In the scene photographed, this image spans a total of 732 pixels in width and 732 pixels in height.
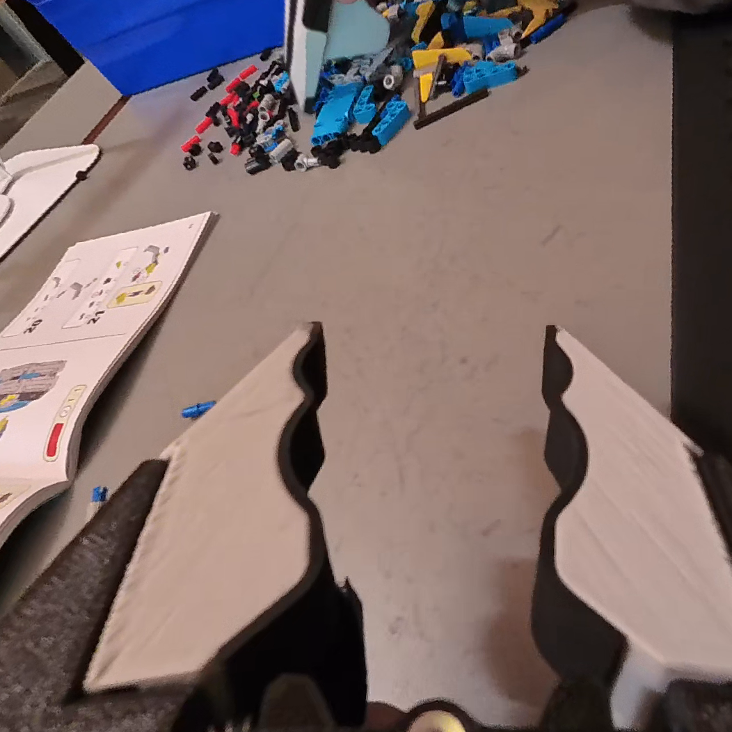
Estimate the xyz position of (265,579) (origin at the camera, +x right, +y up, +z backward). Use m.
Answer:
(-0.012, -0.027, -0.073)

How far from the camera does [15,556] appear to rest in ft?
0.88

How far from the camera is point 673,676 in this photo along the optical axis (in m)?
0.06

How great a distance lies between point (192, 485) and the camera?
8.9 cm

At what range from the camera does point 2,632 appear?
71 mm

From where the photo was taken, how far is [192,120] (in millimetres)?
498

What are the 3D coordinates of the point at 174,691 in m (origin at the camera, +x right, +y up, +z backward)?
(-0.019, -0.035, -0.062)

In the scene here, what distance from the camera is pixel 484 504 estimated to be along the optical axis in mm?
179

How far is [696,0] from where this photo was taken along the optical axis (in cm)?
23.9

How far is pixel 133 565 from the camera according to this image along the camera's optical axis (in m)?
0.08

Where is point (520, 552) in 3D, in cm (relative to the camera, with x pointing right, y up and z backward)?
(4.9, -5.8, -16.4)

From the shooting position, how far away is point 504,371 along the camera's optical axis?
0.678 ft
